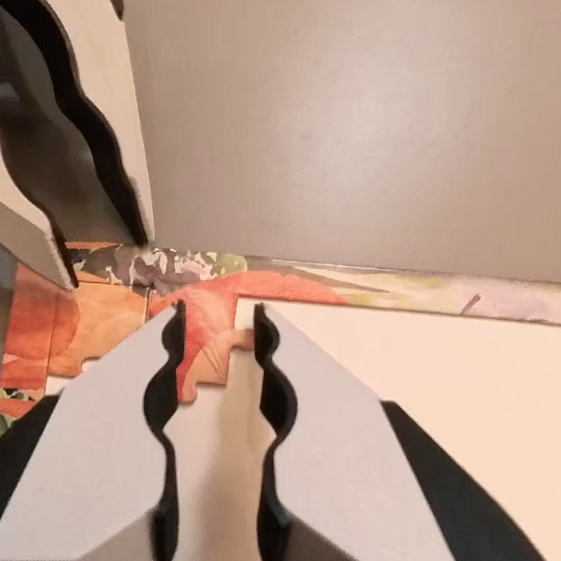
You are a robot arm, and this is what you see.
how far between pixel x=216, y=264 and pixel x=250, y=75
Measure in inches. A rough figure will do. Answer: Around 3 inches.
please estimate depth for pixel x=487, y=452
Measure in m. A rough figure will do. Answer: Around 0.16 metres.
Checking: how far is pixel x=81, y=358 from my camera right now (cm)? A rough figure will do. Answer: Around 15 centimetres.
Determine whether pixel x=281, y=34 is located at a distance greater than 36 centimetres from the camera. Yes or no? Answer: No.
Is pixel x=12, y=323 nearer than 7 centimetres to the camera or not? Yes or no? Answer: No.
